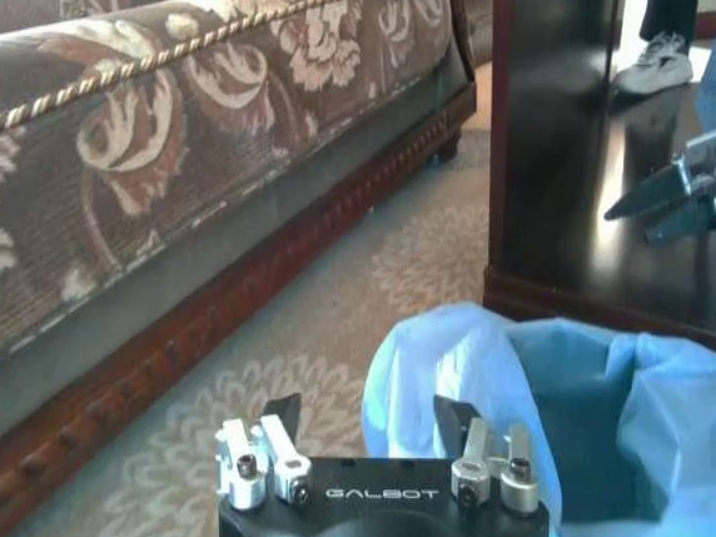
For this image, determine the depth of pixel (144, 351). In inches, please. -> 23.3
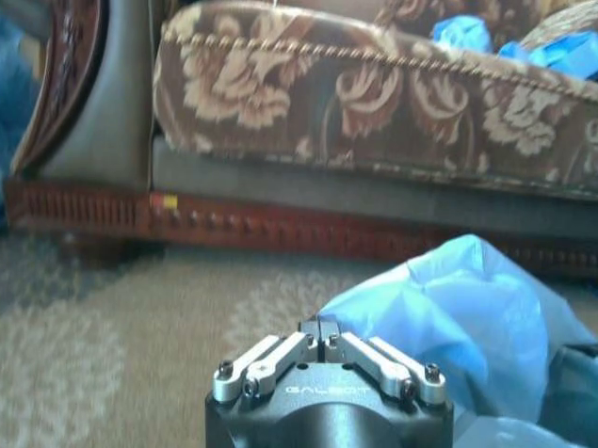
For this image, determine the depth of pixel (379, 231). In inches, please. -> 29.8
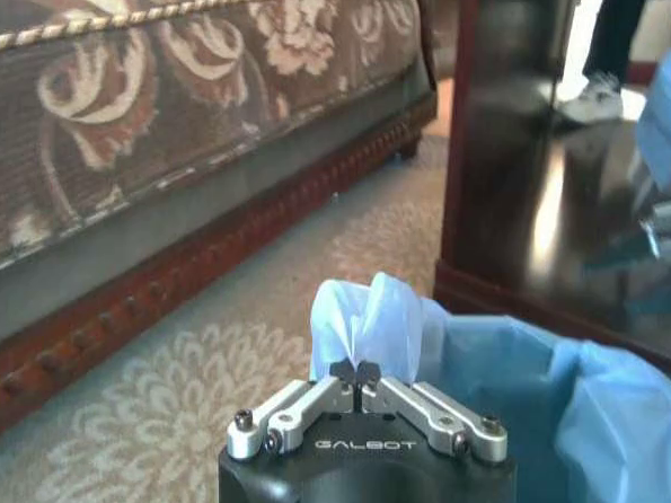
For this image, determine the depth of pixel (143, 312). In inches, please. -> 23.4
